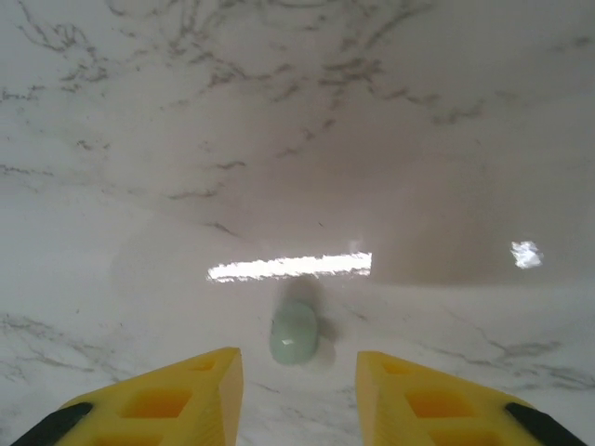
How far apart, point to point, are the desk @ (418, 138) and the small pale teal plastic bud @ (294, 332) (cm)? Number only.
6.6
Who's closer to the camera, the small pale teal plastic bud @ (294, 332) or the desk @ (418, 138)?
desk
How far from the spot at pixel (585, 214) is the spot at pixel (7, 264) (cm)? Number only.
20.0
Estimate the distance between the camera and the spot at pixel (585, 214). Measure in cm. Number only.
8.6
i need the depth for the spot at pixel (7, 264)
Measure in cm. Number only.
15.0
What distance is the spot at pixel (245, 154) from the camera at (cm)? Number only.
10.2
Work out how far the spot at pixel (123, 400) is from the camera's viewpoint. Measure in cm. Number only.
6.5
